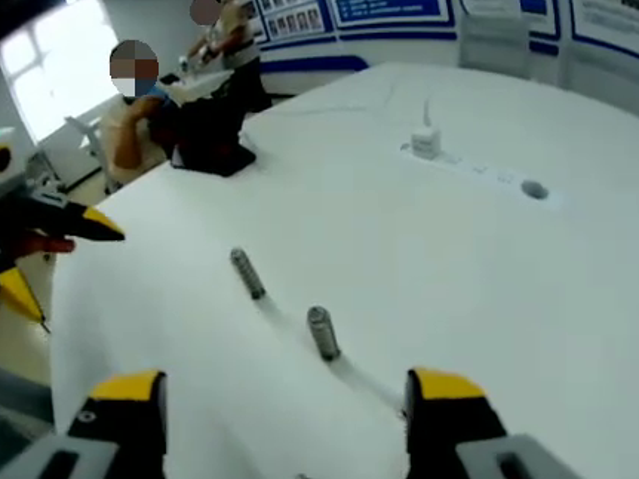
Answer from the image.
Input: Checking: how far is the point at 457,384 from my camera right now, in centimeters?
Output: 8.5 centimeters.
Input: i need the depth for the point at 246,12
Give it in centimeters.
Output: 298.0 centimeters.
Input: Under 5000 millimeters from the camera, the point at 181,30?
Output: Yep.
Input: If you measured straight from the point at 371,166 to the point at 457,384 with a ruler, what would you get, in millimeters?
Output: 381 millimeters.
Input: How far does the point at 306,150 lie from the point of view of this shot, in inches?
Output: 20.6 inches.
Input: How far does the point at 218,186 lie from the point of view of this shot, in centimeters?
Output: 49.2 centimeters.
